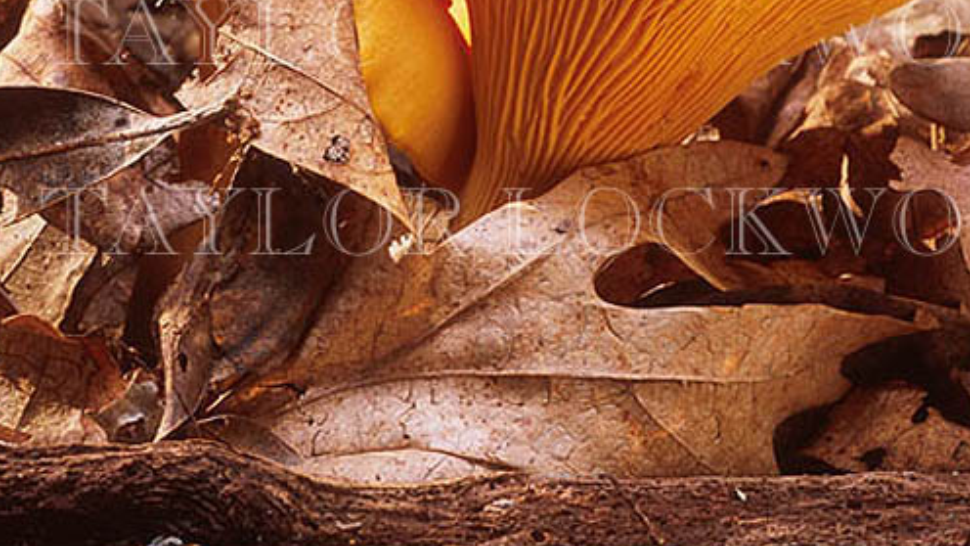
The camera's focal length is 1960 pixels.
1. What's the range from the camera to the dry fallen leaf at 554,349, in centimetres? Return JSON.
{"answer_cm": 21.7}
